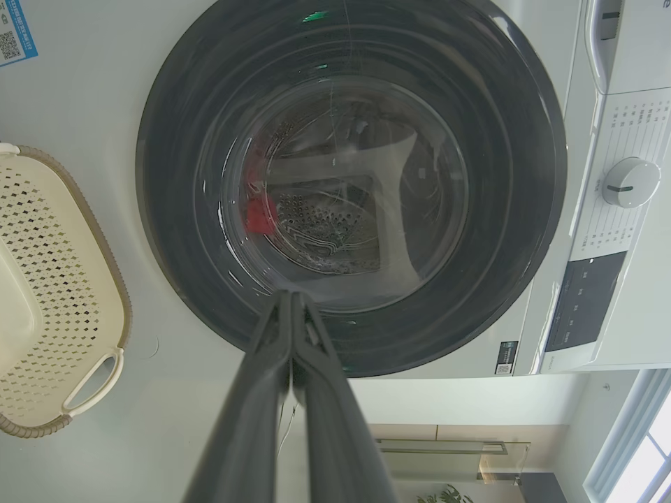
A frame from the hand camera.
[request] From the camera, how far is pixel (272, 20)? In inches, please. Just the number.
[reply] 12.4
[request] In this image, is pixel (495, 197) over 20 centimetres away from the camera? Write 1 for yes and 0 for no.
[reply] 1
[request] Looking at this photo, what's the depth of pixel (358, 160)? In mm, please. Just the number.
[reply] 436
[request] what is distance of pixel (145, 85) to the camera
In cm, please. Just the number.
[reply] 34.7
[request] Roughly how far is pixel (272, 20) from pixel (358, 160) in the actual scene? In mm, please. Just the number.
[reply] 178
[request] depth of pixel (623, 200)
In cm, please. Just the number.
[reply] 38.2
